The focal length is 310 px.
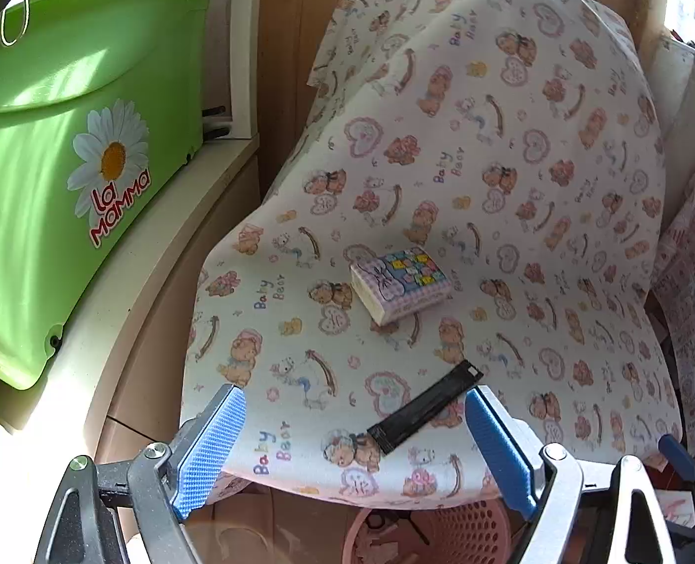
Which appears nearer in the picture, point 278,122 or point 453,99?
point 453,99

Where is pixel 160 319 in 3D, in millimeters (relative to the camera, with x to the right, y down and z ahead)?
(-185, 34, 258)

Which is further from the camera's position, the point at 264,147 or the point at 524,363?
the point at 264,147

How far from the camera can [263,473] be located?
0.531 ft

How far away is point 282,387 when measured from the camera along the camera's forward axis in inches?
8.03

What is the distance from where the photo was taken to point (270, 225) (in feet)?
0.875

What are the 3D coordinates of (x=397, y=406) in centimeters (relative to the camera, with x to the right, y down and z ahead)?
(3.5, 8.9, 20.3)

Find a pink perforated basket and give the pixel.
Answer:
(435, 563)

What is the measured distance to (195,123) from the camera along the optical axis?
33.0 centimetres

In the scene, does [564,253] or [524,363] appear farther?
[564,253]

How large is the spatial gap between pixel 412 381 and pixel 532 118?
0.256 meters

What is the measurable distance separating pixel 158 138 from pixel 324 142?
0.196 meters

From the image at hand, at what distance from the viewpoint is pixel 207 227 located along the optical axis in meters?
0.340

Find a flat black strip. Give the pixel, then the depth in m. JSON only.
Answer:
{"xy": [425, 408], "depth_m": 0.196}

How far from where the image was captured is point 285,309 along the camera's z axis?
248 millimetres

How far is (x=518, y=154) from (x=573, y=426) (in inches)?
10.08

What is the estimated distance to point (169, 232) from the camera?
10.51 inches

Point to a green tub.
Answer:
(58, 170)

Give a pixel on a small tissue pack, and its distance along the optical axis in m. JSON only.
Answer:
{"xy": [401, 284], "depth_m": 0.240}

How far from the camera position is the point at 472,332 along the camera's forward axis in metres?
0.253
